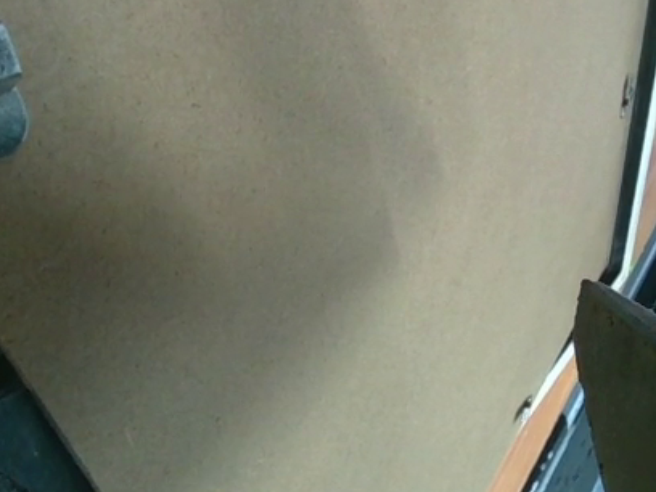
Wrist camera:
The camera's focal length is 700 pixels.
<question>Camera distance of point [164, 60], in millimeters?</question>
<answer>Around 108 millimeters.</answer>
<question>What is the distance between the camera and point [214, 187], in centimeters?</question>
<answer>The depth is 12.6 centimeters.</answer>
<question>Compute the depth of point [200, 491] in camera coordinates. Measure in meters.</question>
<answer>It's about 0.150 meters away.</answer>
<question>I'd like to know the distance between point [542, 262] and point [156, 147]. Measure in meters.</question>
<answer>approx 0.228 meters</answer>
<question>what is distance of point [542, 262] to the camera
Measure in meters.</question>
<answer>About 0.303 meters from the camera.</answer>
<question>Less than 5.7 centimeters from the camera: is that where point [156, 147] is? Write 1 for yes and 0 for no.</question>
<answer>0</answer>
